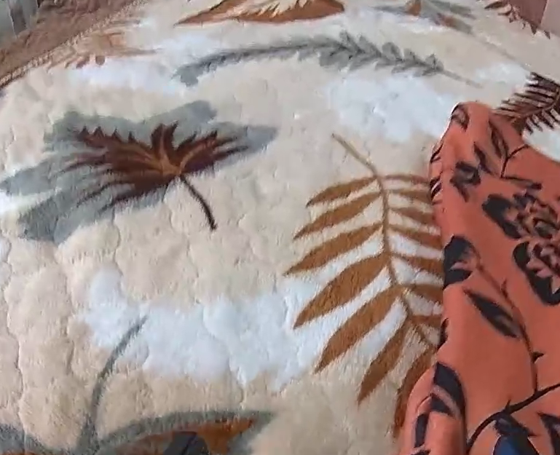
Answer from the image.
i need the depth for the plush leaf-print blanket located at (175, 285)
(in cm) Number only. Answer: 18.8
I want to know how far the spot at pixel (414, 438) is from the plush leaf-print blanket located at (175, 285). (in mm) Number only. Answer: 116
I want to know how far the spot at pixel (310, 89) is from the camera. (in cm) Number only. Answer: 31.2
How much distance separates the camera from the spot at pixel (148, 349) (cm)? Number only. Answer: 16.7
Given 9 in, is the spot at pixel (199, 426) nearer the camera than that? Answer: yes
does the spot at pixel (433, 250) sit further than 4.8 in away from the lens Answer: yes
